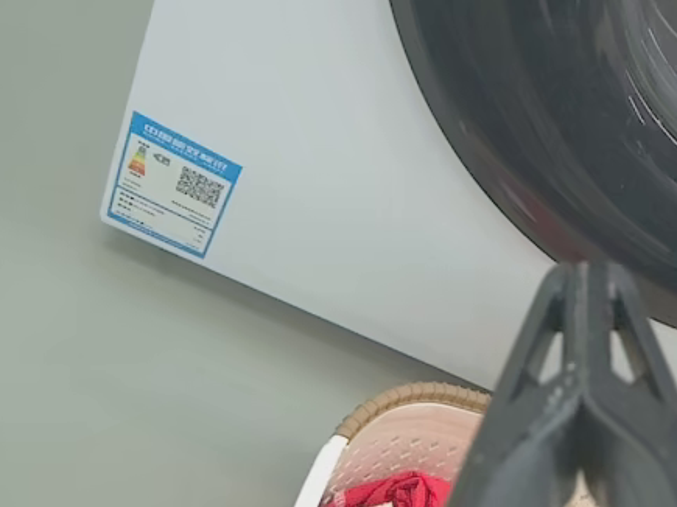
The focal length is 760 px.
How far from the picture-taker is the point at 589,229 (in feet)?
1.409

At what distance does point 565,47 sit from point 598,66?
0.021 m

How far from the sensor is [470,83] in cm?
39.9

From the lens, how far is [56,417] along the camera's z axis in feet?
1.768

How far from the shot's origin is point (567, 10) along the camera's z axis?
0.371 meters

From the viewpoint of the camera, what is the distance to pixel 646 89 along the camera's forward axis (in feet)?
1.280

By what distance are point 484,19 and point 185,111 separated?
221 millimetres

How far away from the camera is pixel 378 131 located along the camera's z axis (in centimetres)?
47.8

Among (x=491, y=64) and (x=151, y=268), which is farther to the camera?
(x=151, y=268)

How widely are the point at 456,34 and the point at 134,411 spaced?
0.334 meters

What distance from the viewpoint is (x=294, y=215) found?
56.0 centimetres

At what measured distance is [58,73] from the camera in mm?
713

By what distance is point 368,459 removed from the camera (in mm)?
482

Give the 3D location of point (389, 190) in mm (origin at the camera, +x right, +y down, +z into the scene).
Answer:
(35, -42, 511)

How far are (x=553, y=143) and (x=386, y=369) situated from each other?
0.978ft

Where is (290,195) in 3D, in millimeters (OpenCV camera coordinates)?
(-29, -40, 547)

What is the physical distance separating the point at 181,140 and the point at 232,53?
9.0cm

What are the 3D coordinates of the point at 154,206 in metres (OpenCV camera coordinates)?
(-0.124, -0.034, 0.603)

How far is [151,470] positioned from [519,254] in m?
0.274

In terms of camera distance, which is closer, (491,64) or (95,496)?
(491,64)

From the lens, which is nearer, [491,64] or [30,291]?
[491,64]
